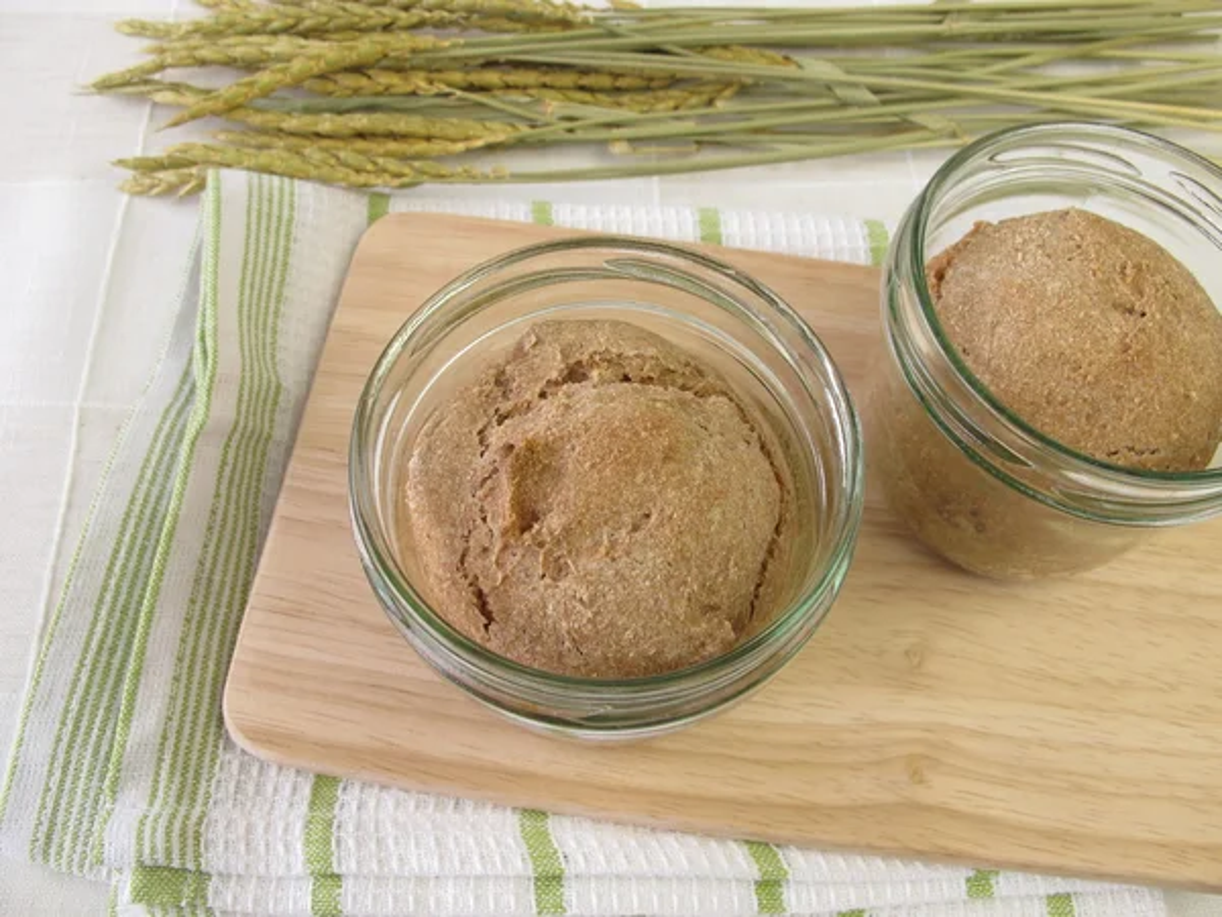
1. Taking depth into account, what's the distance between the glass jar near column 699, row 331 and the jar rim near column 634, row 683, in centimeters? Roughly is fine.
10
2. From the camera's point of view, which is nearer: the glass jar near column 699, row 331 or the jar rim near column 634, row 683?
jar rim
3. how far away is the surface at column 852, row 353 from the camera in this shot
Give it in centimeters. Roughly is fine.
43
4. Depth estimate for the surface at column 269, row 724, please. Give it in centimeters. Roughly is fine.
37
5. From this vantage point, how far off is the surface at column 475, row 575, in centimeters? Roughly is fine.
35
